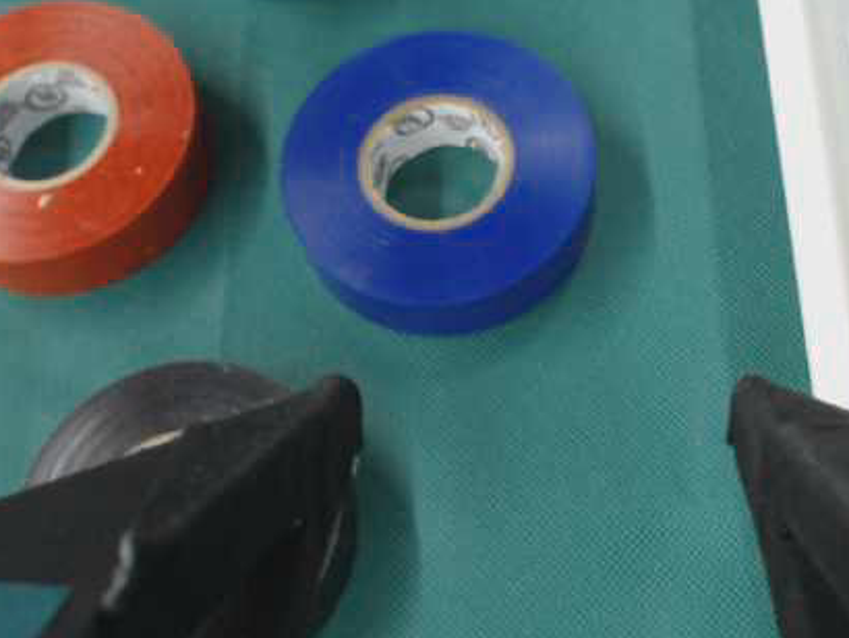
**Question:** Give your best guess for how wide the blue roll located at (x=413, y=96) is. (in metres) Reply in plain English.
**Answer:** Width-wise, the blue roll located at (x=413, y=96) comes in at 0.073 m.

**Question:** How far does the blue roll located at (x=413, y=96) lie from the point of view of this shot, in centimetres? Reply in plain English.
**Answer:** From the lens, the blue roll located at (x=413, y=96) is about 32.4 cm away.

